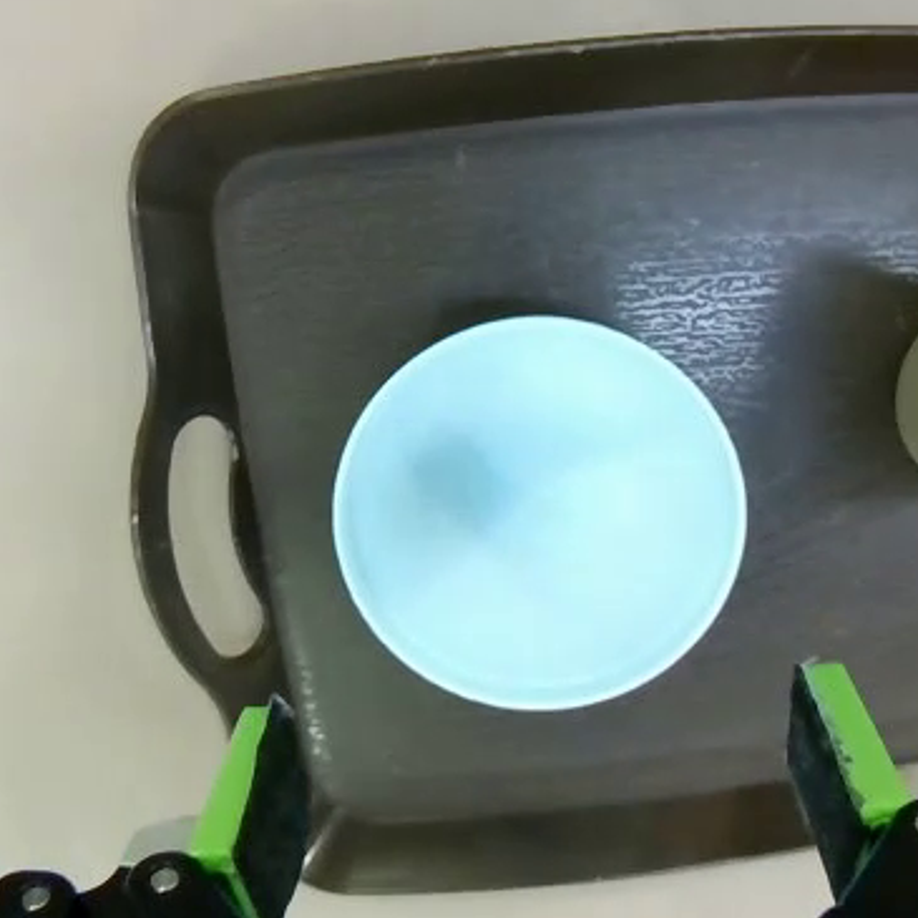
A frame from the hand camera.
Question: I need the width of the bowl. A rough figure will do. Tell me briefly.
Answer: The bowl: about 114 millimeters.

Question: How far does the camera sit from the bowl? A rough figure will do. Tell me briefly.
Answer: 282 millimeters, roughly.

